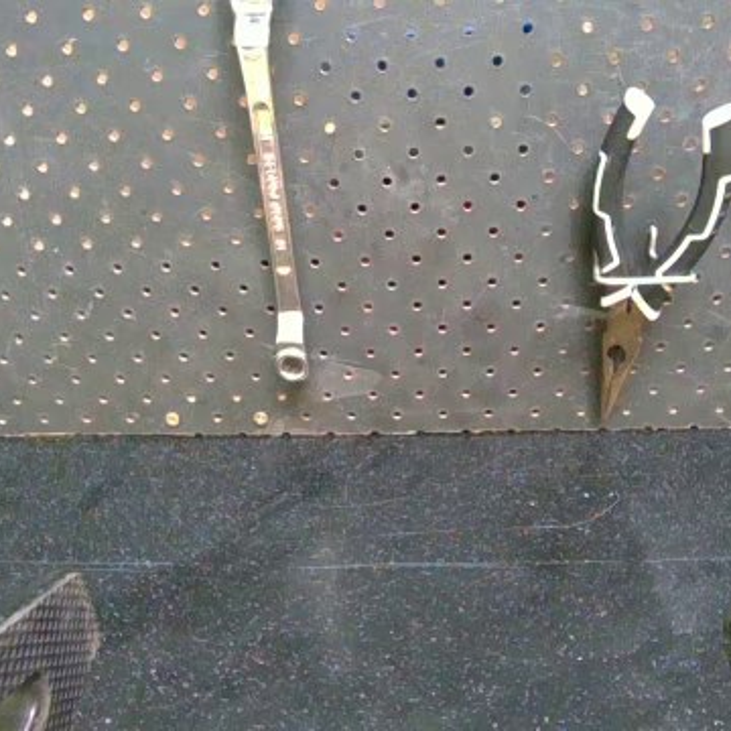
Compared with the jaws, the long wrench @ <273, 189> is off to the left.
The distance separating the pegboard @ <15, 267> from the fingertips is 0.328 metres.
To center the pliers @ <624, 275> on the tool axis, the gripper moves 0.098 metres right and 0.030 metres down.
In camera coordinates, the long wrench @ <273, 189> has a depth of 0.307 metres.
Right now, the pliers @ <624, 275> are 0.268 metres from the gripper tips.
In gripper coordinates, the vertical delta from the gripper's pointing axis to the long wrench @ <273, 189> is 0.011 metres up.
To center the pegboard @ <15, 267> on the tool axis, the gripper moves 0.214 metres left and 0.032 metres down.
